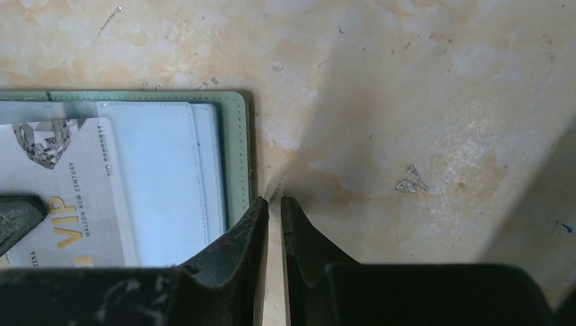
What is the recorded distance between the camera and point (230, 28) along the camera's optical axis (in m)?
0.137

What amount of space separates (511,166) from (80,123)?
0.596 ft

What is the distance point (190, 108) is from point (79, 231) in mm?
88

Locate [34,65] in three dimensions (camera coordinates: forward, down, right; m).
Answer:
(0.165, -0.048, -0.125)

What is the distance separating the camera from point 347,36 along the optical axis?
0.419 feet

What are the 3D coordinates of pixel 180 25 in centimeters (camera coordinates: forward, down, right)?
(14.2, -5.8, -4.5)

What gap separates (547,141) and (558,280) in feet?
0.184

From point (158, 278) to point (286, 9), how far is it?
0.391ft

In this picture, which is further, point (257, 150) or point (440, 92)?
point (257, 150)

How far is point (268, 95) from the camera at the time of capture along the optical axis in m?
0.141

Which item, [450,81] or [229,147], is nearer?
[450,81]

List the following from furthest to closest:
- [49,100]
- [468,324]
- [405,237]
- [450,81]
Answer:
[49,100], [405,237], [450,81], [468,324]

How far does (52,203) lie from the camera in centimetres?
16.5

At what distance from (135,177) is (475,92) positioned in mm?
146

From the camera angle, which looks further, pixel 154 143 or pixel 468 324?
pixel 154 143

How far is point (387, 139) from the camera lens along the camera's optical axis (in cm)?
13.5

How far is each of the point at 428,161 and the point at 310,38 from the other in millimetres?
65

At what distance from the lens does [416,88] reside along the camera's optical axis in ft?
0.416

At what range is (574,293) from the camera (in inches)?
5.22

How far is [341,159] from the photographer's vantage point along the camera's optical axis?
5.56 inches

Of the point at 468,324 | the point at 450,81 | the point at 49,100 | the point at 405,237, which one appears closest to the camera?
the point at 468,324

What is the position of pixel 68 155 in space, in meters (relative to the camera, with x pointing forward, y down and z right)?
(0.159, -0.003, -0.103)

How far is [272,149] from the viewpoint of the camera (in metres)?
0.147
